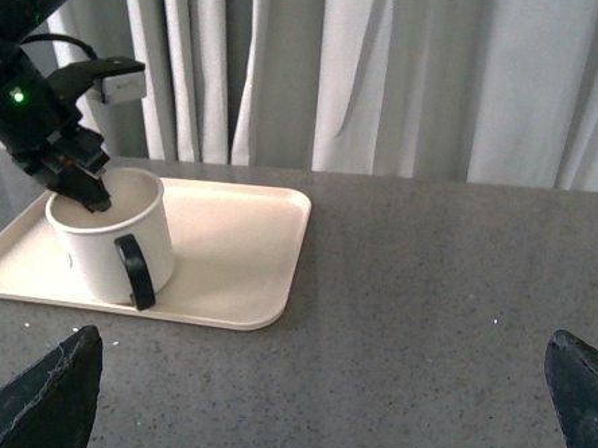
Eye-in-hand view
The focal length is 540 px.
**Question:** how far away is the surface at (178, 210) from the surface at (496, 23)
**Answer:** ~39.0 centimeters

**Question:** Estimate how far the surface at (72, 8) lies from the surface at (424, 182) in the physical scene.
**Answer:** Close to 46.7 centimeters.

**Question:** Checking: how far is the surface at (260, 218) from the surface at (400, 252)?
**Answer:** ~15.4 centimeters

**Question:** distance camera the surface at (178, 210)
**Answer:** 59.6 centimeters, roughly.

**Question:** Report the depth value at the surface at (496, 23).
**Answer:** Around 55.5 centimeters.

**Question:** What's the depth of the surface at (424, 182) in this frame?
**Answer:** About 66.9 centimeters from the camera.

